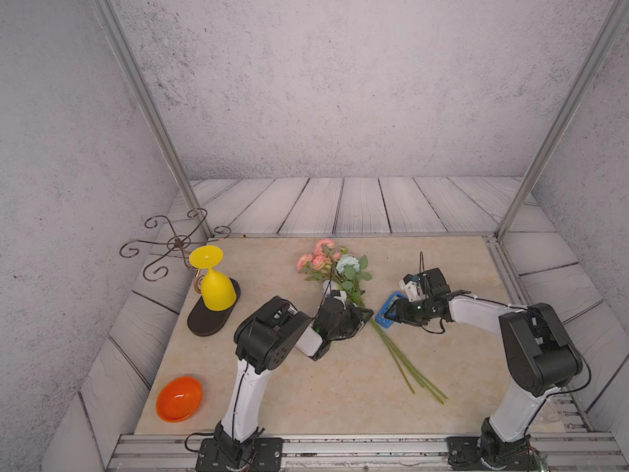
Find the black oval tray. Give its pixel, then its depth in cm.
(195, 313), 99.2 cm
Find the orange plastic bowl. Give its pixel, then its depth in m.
(180, 398), 0.815 m
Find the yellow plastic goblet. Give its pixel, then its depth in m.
(218, 293), 0.781 m
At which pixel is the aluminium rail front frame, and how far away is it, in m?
(309, 462), 0.738 m
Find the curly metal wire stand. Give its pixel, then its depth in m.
(181, 243), 0.783 m
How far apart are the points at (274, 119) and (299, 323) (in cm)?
64.8
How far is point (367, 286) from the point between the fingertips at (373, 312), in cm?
11.6
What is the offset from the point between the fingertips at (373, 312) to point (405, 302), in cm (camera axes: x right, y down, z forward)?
7.8, -4.7, -10.8
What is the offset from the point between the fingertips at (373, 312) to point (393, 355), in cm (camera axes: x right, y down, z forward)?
5.0, 11.4, -7.7
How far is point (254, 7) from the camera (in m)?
0.728
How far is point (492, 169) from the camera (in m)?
1.059
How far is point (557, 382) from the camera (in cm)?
49.4
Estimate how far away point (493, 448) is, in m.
0.652
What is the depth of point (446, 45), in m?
0.788
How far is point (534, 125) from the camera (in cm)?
94.1
